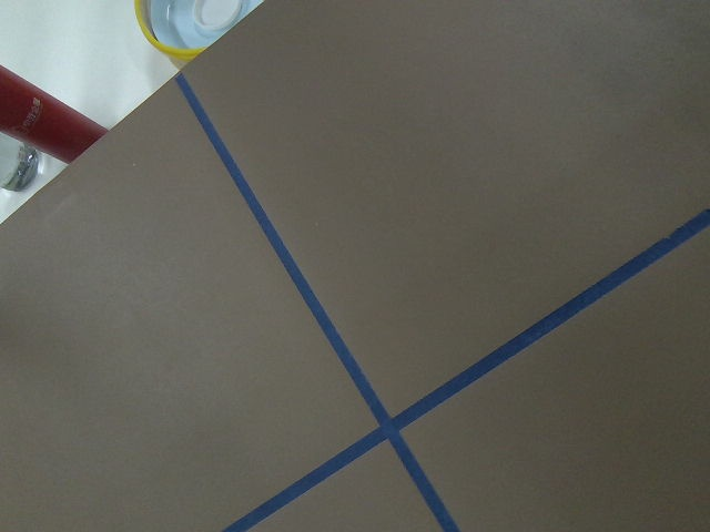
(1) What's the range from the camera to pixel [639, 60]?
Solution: 376 mm
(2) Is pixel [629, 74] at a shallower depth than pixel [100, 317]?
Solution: yes
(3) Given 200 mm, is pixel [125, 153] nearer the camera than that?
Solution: no
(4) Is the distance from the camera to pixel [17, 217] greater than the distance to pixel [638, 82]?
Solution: yes
